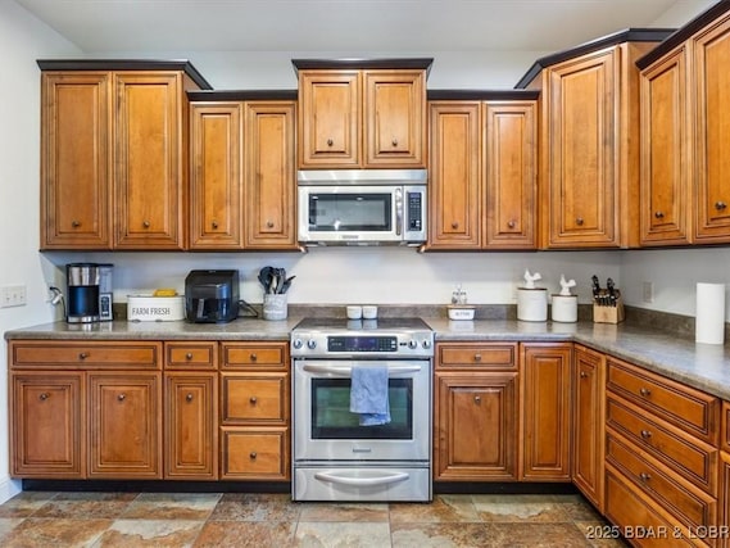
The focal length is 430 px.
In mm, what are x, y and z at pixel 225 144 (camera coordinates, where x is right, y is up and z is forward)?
(-909, 841, 2749)

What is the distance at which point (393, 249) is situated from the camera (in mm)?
3101

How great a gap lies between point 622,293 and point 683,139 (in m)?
1.31

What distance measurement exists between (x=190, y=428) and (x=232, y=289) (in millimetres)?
901

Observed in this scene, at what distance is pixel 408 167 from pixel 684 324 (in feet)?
5.88

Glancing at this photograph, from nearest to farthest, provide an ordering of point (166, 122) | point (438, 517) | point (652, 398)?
point (652, 398), point (438, 517), point (166, 122)

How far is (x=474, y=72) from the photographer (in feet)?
10.2

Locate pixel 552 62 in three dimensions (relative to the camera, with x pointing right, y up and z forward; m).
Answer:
(1.13, 1.28, 2.59)

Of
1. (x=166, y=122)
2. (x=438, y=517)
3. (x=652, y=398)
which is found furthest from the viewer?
(x=166, y=122)

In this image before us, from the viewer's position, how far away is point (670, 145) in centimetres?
210

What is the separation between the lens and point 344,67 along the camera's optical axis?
264cm

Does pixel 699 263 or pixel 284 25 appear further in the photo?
pixel 284 25

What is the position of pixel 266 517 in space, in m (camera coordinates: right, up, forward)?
(-0.52, -1.29, 2.24)

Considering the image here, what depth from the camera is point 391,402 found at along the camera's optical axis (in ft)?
7.91

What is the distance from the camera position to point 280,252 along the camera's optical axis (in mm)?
3005

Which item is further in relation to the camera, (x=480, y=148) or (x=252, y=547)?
(x=480, y=148)

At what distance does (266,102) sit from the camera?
2.74 meters

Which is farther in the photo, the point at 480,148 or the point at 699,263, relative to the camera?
the point at 480,148

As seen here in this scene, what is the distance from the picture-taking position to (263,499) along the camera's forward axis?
2.42m

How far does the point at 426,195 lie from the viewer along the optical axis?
2.68 metres

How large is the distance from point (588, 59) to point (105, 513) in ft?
12.1

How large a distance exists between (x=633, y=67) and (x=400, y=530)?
9.01ft

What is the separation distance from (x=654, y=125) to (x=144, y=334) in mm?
2967
